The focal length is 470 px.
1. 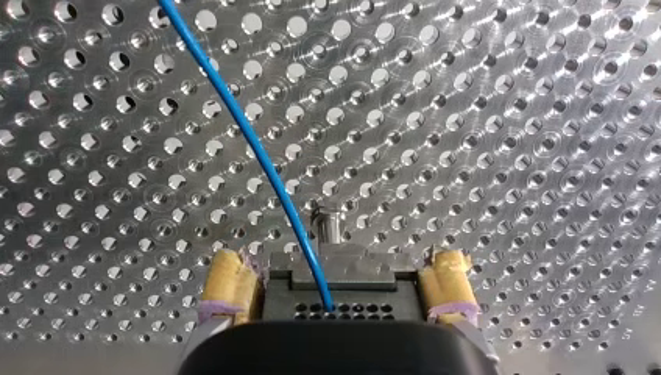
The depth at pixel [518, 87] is 24 cm.
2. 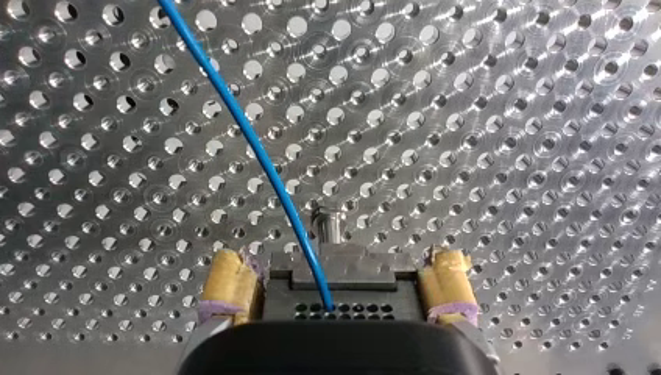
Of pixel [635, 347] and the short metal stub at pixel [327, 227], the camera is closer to the short metal stub at pixel [327, 227].
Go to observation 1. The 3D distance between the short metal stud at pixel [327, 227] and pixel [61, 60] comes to 15 cm.
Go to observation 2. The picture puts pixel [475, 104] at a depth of 24 cm.
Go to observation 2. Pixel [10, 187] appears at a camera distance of 25 cm.
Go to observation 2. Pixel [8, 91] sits 23 cm from the camera.
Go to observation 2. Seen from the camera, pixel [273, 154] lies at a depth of 25 cm.
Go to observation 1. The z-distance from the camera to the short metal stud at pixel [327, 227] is 25 cm.
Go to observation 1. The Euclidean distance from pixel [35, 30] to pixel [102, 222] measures 10 cm.
